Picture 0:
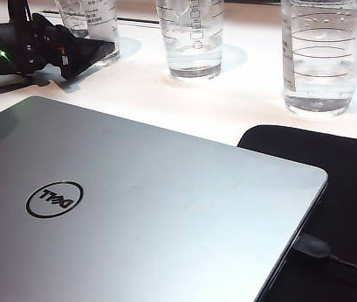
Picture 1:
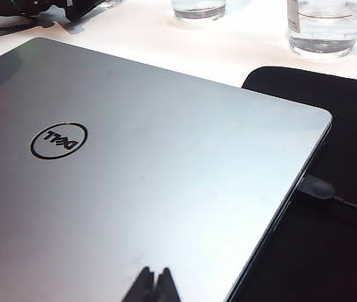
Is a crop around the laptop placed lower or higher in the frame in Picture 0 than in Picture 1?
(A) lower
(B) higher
A
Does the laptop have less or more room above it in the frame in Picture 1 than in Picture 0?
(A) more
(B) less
B
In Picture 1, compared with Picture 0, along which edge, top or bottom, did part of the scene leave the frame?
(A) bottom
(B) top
B
